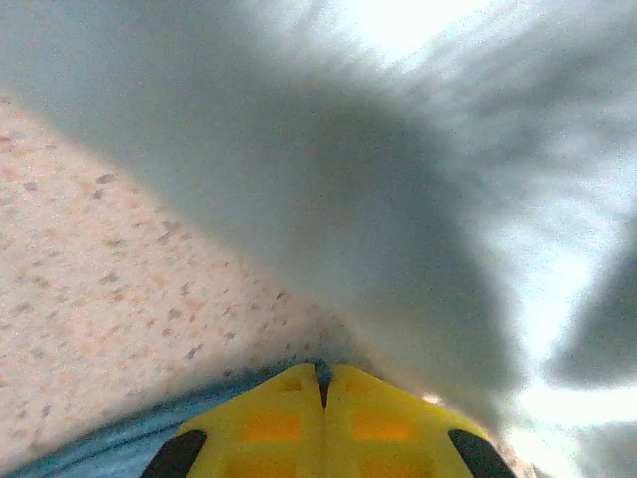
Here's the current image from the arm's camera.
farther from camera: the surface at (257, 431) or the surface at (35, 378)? That would be the surface at (35, 378).
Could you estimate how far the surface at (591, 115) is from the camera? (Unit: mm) It's roughly 89 mm from the lens.
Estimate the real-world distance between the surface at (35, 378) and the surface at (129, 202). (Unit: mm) 65 mm or so.
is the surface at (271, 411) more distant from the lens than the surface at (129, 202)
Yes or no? no
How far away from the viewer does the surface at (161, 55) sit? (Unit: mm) About 91 mm.
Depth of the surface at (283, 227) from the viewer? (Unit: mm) Estimated at 100 mm.
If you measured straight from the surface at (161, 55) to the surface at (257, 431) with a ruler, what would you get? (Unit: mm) ~86 mm
